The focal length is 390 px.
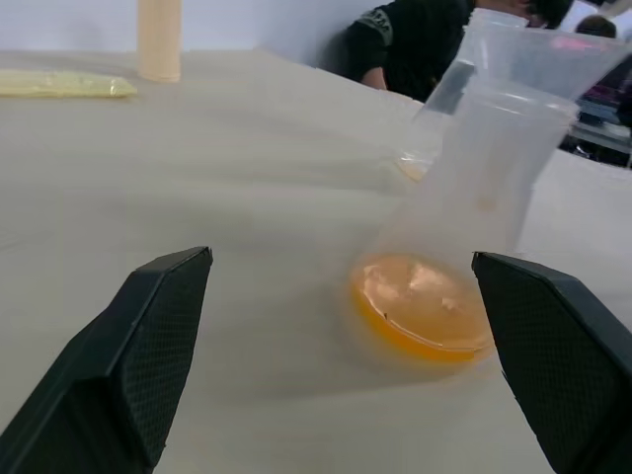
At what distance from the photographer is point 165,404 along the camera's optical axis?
7.1 centimetres

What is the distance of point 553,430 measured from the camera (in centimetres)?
6.9

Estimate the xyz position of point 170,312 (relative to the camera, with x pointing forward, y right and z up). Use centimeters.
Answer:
(7.3, -2.7, -1.4)

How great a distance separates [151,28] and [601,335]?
59.7 centimetres

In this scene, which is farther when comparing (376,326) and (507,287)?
(376,326)

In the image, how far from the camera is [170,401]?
0.07 m

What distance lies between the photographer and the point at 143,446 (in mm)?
64

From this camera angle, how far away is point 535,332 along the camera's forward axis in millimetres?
75

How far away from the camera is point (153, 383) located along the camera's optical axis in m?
0.07

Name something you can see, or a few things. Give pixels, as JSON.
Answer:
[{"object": "flask", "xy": [464, 197]}]

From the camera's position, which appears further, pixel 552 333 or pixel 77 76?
pixel 77 76

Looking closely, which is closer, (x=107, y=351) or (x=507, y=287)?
(x=107, y=351)

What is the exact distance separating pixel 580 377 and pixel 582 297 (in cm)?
1.5

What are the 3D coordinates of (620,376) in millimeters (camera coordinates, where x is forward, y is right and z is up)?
(56, 45, -20)

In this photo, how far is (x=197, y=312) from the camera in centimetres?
9.0

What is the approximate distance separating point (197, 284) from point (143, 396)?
0.102 feet

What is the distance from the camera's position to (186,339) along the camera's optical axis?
0.267 feet

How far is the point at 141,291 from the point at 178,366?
0.059ft
